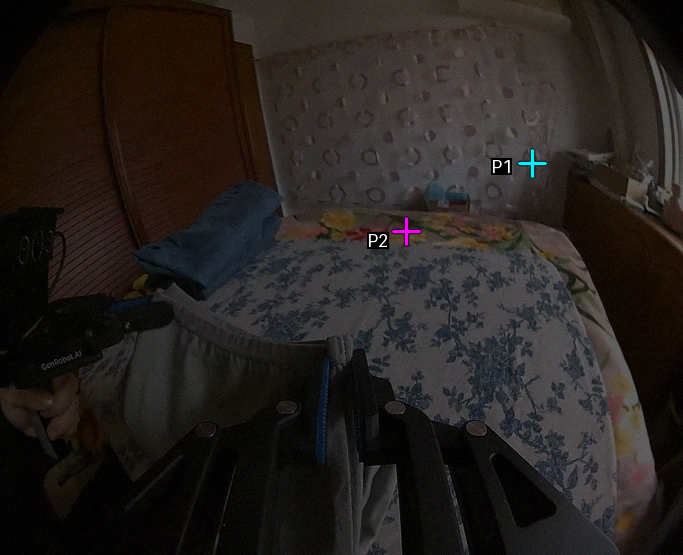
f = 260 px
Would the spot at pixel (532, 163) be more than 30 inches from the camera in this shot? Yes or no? Yes
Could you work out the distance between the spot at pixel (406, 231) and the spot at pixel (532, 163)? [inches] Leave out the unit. 47.5
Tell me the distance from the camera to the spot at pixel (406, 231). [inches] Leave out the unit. 45.5
